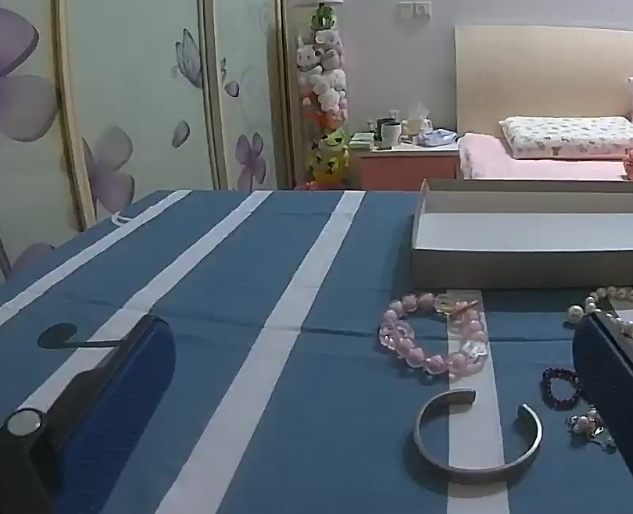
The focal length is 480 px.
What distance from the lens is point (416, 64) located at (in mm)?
2196

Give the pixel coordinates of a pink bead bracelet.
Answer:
[432,330]

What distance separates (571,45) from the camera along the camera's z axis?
191.8 centimetres

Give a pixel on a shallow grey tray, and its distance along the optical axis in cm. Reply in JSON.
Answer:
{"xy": [581, 268], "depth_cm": 33.3}

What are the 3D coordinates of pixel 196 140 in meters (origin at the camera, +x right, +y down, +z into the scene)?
(-0.414, -0.384, 1.565)

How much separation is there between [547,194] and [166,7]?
1267 millimetres

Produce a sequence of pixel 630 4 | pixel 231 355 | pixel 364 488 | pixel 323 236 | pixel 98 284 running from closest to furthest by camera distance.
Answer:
pixel 364 488
pixel 231 355
pixel 98 284
pixel 323 236
pixel 630 4

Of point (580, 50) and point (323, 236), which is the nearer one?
point (323, 236)

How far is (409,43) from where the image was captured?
216.3 cm

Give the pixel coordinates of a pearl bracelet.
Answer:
(631, 307)

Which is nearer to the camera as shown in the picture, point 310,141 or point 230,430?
point 230,430

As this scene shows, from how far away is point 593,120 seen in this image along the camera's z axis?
1.927 metres

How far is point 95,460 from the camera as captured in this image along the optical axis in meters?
0.074

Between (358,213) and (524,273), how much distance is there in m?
0.241

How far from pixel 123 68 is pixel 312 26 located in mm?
1233

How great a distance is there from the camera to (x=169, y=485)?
214 mm

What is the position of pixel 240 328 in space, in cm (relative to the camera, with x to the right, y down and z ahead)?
(-5.6, 5.3, 34.7)

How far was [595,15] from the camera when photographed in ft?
6.121

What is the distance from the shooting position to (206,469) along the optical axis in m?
0.224

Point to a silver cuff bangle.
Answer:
[476,439]

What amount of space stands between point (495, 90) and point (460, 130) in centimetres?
26.5
